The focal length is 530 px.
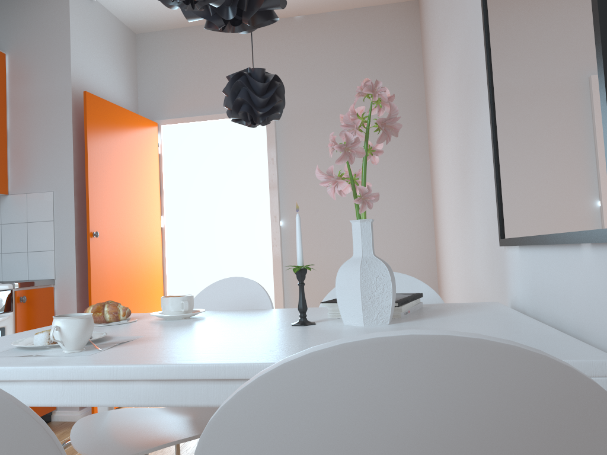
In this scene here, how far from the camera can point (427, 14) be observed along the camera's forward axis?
10.8 feet

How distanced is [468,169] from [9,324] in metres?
2.48

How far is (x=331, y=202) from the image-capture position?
3.90 meters

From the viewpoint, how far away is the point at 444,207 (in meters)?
3.02

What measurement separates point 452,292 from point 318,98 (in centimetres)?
183

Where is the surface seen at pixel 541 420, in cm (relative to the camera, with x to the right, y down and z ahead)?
(22, 17, 45)

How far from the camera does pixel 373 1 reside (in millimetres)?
3844

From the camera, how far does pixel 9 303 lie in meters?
2.86

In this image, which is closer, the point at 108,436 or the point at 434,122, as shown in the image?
the point at 108,436

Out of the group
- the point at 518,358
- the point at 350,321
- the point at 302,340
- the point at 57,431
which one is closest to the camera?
the point at 518,358

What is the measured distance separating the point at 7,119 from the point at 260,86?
2.68m

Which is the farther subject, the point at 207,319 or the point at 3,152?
the point at 3,152

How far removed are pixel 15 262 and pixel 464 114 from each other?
2.81 meters

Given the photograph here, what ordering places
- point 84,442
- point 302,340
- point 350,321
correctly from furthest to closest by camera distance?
1. point 84,442
2. point 350,321
3. point 302,340

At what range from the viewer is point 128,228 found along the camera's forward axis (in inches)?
144

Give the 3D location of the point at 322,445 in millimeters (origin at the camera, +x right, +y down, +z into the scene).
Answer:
(31, 198, 466)

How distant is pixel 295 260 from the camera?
3.92m

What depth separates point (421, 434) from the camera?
451 mm

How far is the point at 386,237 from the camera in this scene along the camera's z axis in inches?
150

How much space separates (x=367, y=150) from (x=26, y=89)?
2.93 metres

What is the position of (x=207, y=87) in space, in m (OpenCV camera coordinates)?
(-0.63, -1.06, 4.13)

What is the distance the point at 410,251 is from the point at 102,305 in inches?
106

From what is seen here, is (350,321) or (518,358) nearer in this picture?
(518,358)
